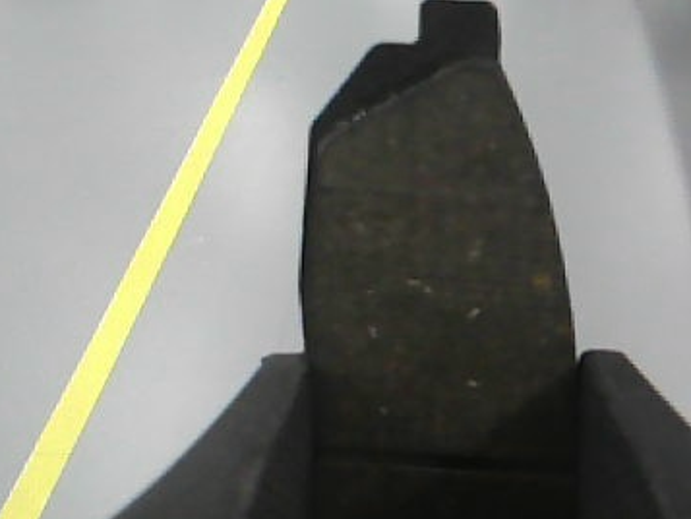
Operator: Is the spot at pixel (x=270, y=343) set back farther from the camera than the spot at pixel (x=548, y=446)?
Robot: Yes.
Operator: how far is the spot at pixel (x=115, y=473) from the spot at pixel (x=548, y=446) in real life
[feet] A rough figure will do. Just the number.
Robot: 4
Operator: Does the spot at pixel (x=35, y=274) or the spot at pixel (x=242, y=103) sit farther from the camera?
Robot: spot at pixel (x=242, y=103)
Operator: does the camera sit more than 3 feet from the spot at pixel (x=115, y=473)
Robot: Yes.
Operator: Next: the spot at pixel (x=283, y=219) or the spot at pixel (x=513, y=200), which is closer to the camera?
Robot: spot at pixel (x=513, y=200)
